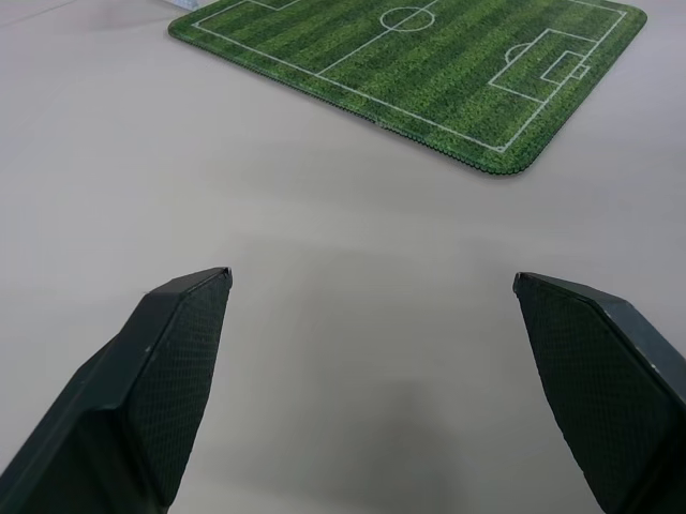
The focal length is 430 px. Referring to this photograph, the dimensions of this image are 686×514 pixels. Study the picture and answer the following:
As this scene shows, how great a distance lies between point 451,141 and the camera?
0.179 m

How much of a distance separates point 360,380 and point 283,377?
0.021 metres

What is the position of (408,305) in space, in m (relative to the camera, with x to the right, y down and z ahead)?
(0.021, 0.015, 0.130)

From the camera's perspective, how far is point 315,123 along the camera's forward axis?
0.196m

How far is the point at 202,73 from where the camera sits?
0.763 feet

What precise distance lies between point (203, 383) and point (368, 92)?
16.8 cm

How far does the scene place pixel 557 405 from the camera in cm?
8.3

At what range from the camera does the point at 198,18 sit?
10.71 inches

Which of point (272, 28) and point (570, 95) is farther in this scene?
point (272, 28)

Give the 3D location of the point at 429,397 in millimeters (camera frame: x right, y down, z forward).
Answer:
(23, 37, 112)

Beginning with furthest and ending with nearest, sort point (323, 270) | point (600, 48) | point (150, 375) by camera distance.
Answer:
point (600, 48) > point (323, 270) > point (150, 375)

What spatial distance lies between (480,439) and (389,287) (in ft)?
0.168

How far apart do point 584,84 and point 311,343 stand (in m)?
0.188

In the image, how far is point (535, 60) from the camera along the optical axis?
0.721 ft

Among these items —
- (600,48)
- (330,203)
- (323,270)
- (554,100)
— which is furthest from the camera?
(600,48)

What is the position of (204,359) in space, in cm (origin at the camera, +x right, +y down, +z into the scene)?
(-2.7, 2.0, 8.5)

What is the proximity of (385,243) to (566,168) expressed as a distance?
85mm

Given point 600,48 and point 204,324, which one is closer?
point 204,324

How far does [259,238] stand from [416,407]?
0.078 meters

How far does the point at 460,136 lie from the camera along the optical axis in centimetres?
18.1

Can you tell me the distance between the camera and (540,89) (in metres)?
0.203

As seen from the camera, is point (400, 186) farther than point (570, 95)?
No

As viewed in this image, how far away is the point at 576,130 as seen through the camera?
0.602 feet
